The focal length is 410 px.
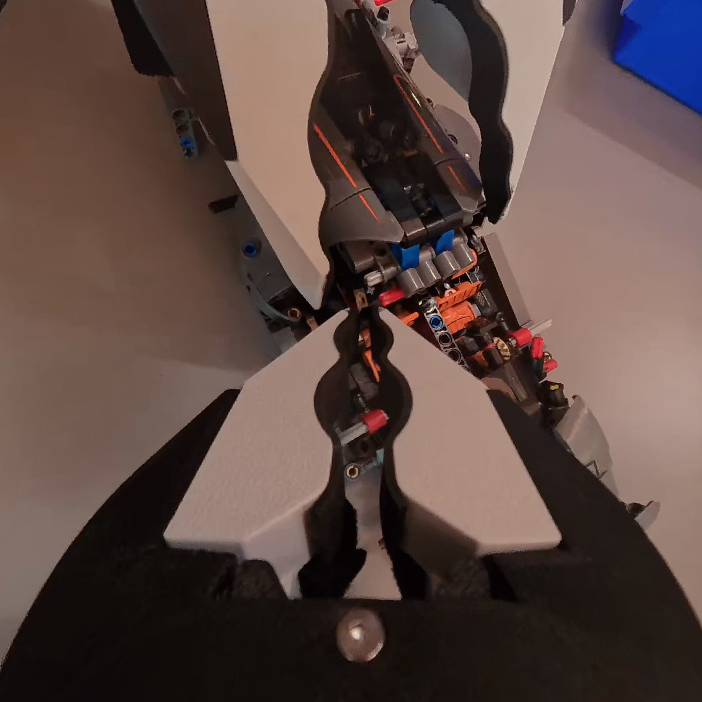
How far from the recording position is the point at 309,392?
93 mm

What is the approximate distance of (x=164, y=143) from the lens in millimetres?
196

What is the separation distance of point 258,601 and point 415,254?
12.1 cm

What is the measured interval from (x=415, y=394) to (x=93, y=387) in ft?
0.476

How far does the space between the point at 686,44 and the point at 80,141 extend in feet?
1.091

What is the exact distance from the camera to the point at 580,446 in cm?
15.9

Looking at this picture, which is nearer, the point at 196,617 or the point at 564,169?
the point at 196,617

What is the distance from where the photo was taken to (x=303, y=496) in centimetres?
7.0

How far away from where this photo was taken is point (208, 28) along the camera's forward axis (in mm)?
83

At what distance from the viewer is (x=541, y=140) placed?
0.241 metres

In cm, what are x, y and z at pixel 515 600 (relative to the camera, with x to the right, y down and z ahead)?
(2.3, 3.5, 5.6)

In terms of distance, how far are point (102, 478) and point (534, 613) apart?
171 millimetres

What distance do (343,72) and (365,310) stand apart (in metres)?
0.088

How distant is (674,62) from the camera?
246mm

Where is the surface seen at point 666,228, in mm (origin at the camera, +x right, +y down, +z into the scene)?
(197, -76, 248)

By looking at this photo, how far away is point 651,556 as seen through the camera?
0.061 metres

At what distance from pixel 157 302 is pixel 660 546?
280 mm

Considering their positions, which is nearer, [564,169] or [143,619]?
[143,619]

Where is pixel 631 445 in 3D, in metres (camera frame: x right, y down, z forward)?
(0.154, 0.052, 0.218)

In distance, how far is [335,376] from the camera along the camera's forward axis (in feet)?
0.332
